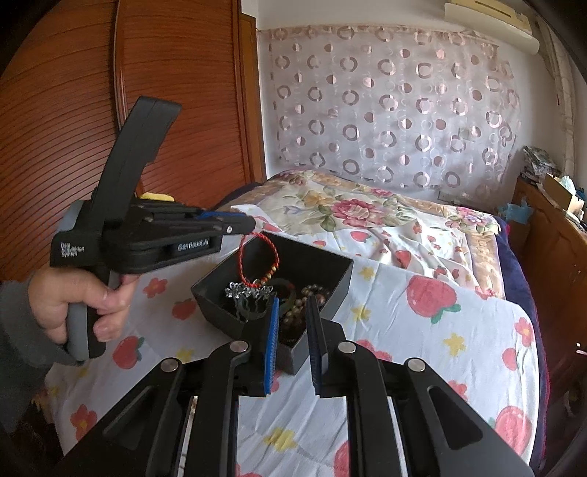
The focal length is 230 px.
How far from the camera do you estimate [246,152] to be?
124.2 cm

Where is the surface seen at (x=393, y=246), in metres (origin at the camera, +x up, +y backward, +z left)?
(0.006, -0.761, -0.363)

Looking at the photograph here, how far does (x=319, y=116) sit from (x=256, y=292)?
197.1cm

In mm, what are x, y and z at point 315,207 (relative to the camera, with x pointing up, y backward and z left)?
(193, -1064, -111)

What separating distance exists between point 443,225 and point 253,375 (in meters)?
1.125

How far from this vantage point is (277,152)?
216.7 centimetres

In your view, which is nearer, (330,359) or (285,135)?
(330,359)

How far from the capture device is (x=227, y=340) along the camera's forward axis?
227mm

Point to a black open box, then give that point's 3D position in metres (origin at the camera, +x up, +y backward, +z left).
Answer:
[330, 279], at (-0.037, -0.259, -0.044)

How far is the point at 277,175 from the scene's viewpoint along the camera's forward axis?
1.409 m

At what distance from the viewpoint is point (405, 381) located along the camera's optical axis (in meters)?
0.061

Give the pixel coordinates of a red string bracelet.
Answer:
(253, 262)

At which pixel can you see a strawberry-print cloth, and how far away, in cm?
(422, 330), 21.6 cm

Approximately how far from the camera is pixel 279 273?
0.990ft

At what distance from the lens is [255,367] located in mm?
71

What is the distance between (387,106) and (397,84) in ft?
0.715

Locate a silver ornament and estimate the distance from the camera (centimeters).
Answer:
(251, 292), 26.4 centimeters

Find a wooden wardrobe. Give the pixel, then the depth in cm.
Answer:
[125, 108], 53.3 cm

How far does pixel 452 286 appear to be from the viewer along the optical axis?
26.1cm

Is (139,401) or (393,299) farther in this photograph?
(393,299)

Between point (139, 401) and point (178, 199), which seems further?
point (178, 199)

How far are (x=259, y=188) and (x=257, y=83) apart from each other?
4.517 feet
